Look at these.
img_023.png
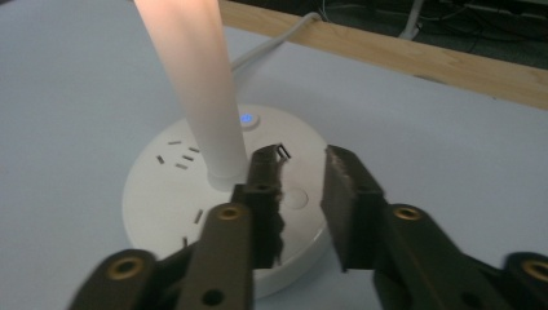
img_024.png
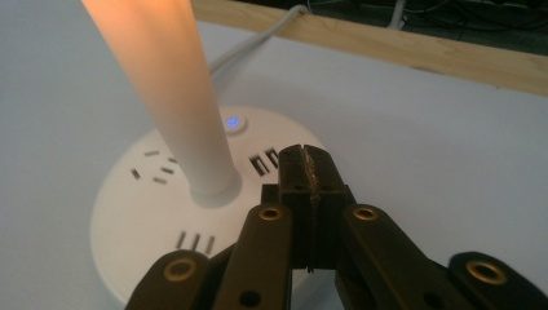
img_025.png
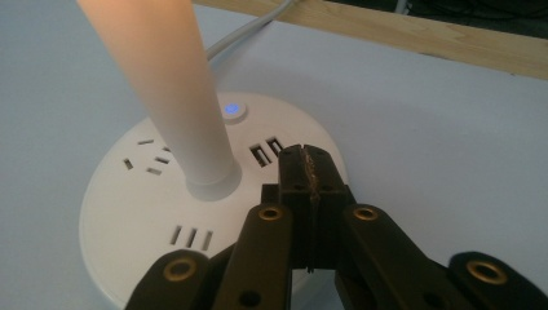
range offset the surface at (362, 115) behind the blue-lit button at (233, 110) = 0.038 m
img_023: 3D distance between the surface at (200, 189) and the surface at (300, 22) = 0.259 m
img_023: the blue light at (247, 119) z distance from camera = 0.172 m
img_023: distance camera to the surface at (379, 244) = 0.076 m
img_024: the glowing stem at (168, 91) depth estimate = 0.076 m
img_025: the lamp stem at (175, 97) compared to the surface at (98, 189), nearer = The lamp stem at (175, 97)
